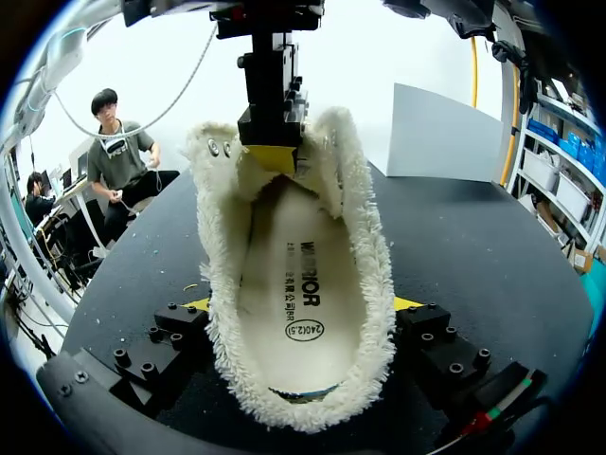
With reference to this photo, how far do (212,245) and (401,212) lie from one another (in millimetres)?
184

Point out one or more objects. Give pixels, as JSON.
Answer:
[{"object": "printed insole", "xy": [298, 275]}, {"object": "shoe tongue", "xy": [247, 168]}]

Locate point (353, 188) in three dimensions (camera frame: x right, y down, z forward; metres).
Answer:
(0.020, -0.015, 0.081)

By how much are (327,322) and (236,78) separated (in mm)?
1566

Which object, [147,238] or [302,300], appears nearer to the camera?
[302,300]

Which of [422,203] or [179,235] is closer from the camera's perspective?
[179,235]

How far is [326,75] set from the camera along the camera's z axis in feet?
3.019

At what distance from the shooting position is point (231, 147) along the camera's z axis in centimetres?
11.0

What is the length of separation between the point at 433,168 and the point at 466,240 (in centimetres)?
16.2

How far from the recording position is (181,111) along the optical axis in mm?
1158

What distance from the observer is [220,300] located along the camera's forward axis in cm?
6.7

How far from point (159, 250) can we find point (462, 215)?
33.6 cm

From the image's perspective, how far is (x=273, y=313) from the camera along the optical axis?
0.090 metres

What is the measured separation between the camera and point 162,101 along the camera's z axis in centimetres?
107.3

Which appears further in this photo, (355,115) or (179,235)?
(355,115)

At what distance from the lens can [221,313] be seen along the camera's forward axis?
6.5 cm

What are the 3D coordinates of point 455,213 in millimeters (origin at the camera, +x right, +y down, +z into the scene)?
(182, -14, 190)

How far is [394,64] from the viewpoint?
848 millimetres
